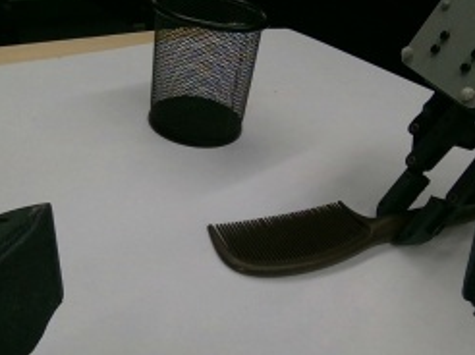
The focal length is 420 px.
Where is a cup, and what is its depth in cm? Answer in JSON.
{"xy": [209, 24], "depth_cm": 28.1}
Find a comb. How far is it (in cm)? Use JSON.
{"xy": [288, 244], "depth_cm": 26.7}
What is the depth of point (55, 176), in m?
0.28
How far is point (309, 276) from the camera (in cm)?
25.5
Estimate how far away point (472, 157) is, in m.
0.42
